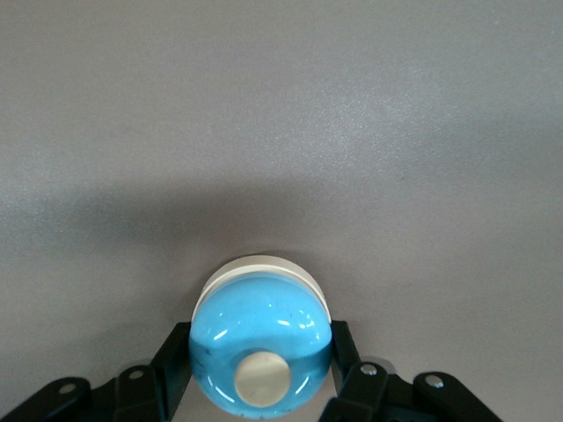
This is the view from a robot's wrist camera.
How far from the camera would you say the blue bell located at 260,347 is?
[A] 12 cm
[B] 7 cm
=> [A] 12 cm
How far from the camera would you say the spot at pixel 123,366 is?
[A] 10 cm
[B] 16 cm
=> [B] 16 cm
How far from the camera would you say the spot at pixel 210,113 is?
[A] 15 cm
[B] 8 cm
[C] 11 cm
=> [A] 15 cm
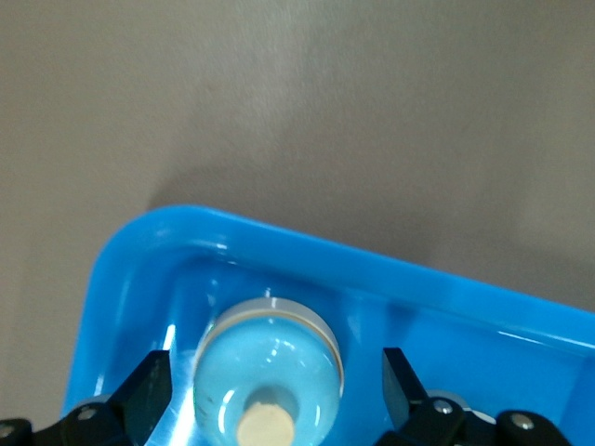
How far from the camera would you say the bell located at 271,373 is?
[A] 6 cm
[B] 12 cm
[C] 1 cm
[D] 3 cm
=> [B] 12 cm
How far from the camera would you say the spot at pixel 403,109 is?
[A] 30 cm
[B] 8 cm
[C] 15 cm
[D] 4 cm
=> [C] 15 cm
How far from the camera would you say the spot at pixel 14,124 is?
[A] 78 cm
[B] 15 cm
[C] 45 cm
[D] 26 cm
=> [B] 15 cm
